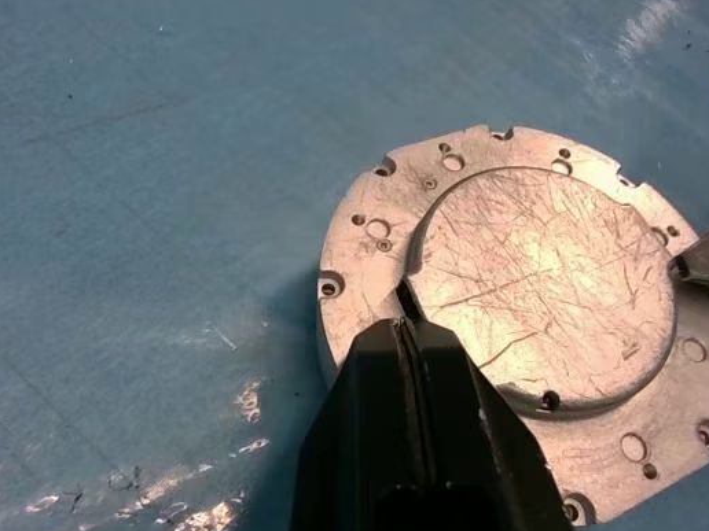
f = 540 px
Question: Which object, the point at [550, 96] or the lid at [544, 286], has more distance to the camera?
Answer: point at [550, 96]

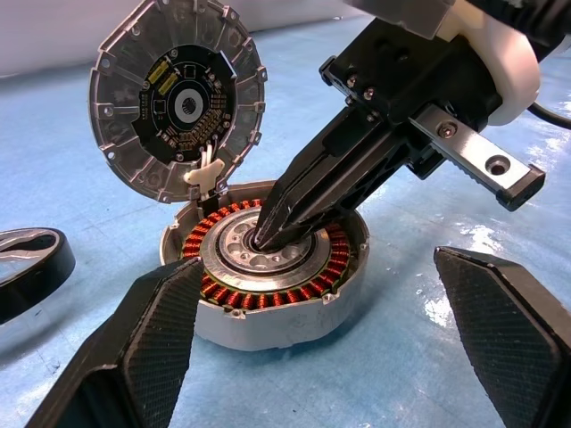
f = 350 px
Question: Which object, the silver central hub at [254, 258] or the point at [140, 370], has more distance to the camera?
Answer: silver central hub at [254, 258]

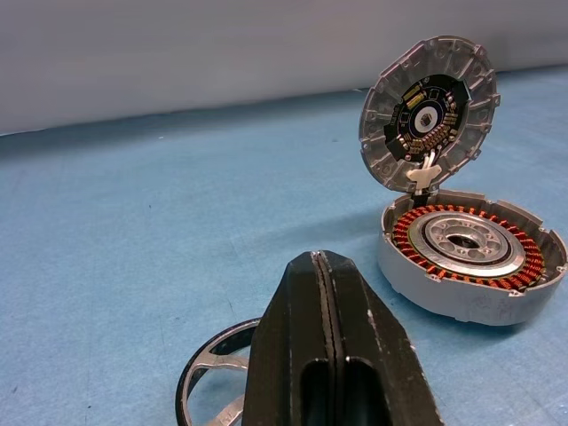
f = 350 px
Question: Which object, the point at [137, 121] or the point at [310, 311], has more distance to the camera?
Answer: point at [137, 121]

